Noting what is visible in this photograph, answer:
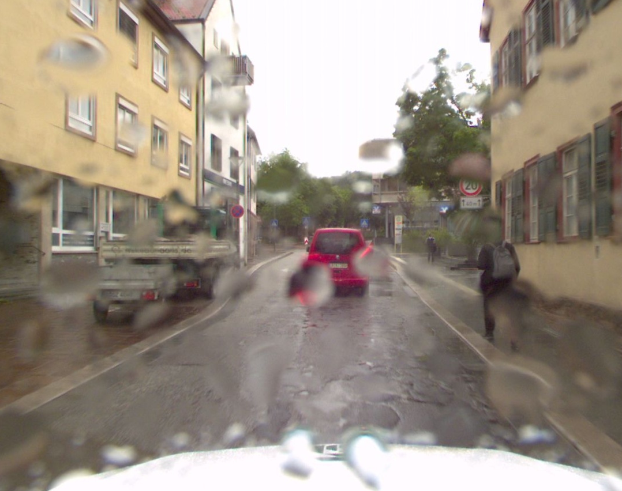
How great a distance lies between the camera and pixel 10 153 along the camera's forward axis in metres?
13.7

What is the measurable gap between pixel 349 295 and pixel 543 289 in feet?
18.9

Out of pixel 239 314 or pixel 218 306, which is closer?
pixel 239 314

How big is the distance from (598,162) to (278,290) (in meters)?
9.99

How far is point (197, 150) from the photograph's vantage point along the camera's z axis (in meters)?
27.8

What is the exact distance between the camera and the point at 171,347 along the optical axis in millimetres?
7992

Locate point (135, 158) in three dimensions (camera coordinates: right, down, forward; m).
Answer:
(-6.42, -3.18, 20.71)

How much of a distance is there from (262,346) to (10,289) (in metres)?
8.65

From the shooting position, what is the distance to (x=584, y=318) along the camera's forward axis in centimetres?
800

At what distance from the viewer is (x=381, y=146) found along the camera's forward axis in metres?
76.4

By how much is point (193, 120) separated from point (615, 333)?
23483 mm

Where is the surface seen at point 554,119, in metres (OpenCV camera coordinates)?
(4.17, -2.13, 9.37)

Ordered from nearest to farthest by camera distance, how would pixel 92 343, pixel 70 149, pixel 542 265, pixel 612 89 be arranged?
pixel 612 89 → pixel 92 343 → pixel 542 265 → pixel 70 149

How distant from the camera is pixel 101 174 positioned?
1816 cm

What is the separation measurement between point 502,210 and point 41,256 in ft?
39.0

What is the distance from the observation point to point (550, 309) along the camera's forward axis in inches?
373

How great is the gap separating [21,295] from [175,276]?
5.32 metres

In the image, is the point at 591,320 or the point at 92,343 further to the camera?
the point at 92,343

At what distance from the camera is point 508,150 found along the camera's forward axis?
12468 millimetres

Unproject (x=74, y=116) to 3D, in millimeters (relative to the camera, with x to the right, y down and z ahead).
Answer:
(-6935, -3765, 16645)

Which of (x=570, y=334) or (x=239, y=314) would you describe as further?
(x=239, y=314)

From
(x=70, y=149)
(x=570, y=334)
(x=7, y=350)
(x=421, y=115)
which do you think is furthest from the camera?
(x=421, y=115)

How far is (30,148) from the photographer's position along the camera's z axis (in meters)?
14.5
